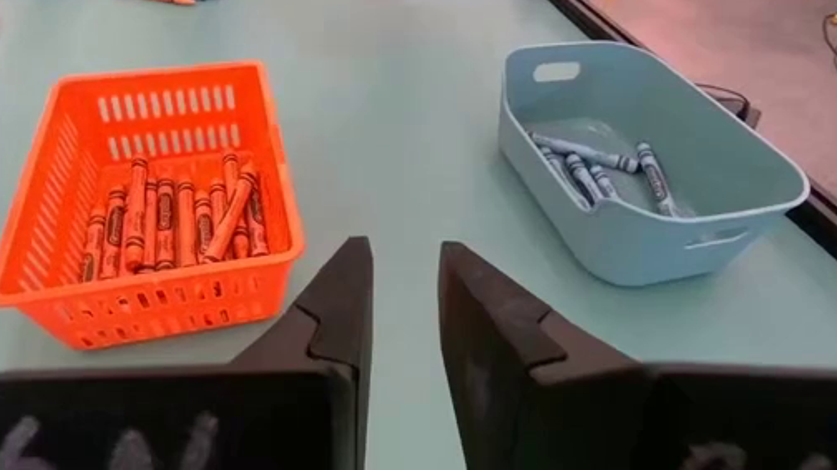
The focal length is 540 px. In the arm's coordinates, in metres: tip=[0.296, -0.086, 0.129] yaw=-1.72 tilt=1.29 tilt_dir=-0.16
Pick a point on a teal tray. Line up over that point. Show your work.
Teal tray: at (650, 171)
Spot straight below the gripper: below the picture
Offset right in the picture: about 0.168 m
Offset up in the picture: about 0.181 m
Picture right, in the arm's axes = (cos(yaw), sin(yaw)) = (cos(-1.72), sin(-1.72)) = (-0.149, -0.989)
Picture up, in the arm's axes = (-sin(yaw), cos(yaw)) = (0.989, -0.149)
Move = offset right * picture right + offset up * picture up = 0.168 * (-0.149, -0.989) + 0.181 * (0.989, -0.149) = (0.154, -0.193) m
Goal = tip + move = (0.296, -0.086) + (0.154, -0.193) = (0.450, -0.279) m
Distance to move = sqrt(0.154^2 + (-0.193)^2) = 0.247 m
Lined up to begin with (within 0.02 m)? 0.247 >= 0.02, so no
